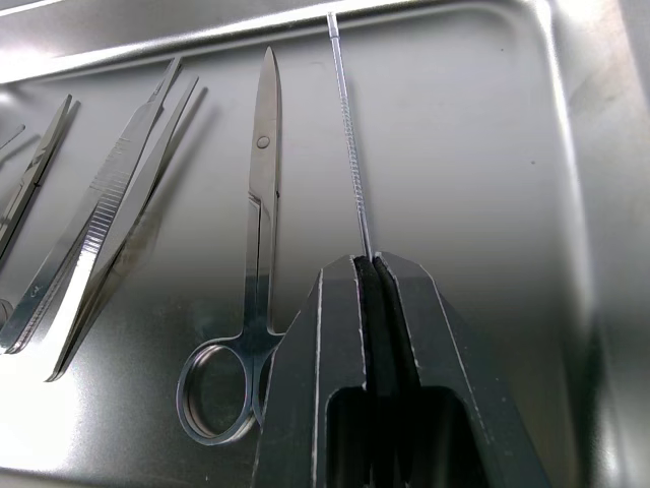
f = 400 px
The actual distance between the spot at pixel (128, 18) and the spot at pixel (574, 266) is close to 19.3 centimeters.
The range from the camera to the spot at pixel (309, 32) is 15.2 centimeters.
The depth at the spot at pixel (308, 352) is 6.2 centimeters.
